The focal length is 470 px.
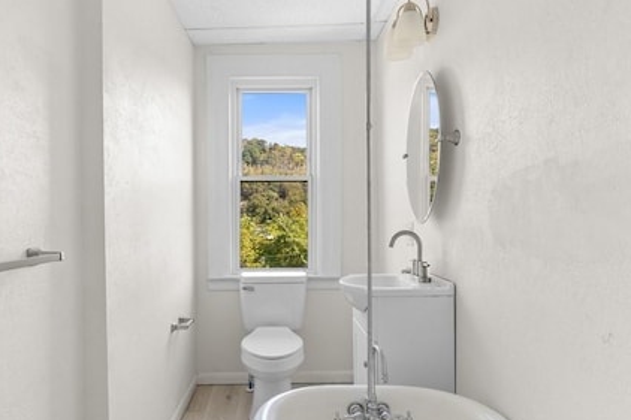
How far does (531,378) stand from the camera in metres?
1.28

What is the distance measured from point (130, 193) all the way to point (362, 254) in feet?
5.72

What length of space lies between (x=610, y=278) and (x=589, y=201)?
6.7 inches

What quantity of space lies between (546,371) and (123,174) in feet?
4.86

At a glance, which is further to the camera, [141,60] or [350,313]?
[350,313]

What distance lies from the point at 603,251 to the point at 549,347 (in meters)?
0.30

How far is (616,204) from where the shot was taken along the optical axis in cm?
99

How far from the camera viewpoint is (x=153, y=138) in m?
2.11

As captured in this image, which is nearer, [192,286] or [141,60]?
[141,60]

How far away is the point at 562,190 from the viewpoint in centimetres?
116

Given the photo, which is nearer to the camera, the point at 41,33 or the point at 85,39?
the point at 41,33

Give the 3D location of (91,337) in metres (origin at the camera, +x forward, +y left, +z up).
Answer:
(1.52, 0.75, -0.43)

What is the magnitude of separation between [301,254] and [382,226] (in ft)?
2.07

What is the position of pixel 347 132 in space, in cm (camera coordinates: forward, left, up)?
(318, -20, 51)

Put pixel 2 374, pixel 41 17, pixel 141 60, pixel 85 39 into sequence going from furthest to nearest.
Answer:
pixel 141 60 → pixel 85 39 → pixel 41 17 → pixel 2 374

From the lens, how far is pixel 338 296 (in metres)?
3.19

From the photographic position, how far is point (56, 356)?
1.32 meters

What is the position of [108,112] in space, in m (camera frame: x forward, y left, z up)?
(1.59, 0.72, 0.34)

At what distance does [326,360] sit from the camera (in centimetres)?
318

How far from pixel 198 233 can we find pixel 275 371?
1117mm

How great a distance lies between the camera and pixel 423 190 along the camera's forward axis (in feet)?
6.79

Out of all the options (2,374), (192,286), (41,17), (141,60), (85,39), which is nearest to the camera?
(2,374)

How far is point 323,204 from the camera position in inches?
125
